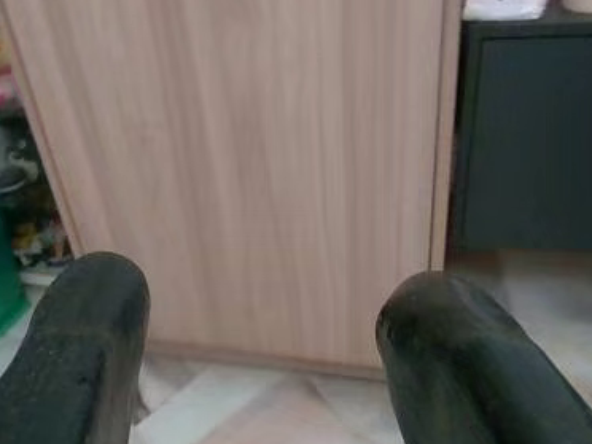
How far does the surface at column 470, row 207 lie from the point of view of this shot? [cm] 104.1 cm
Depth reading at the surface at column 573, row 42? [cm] 89.2 cm
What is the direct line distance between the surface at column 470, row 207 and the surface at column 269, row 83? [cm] 40.4 cm
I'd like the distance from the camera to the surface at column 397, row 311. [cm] 10.2 cm
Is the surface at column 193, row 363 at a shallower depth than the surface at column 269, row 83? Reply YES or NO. NO
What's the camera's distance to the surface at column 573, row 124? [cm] 94.6 cm
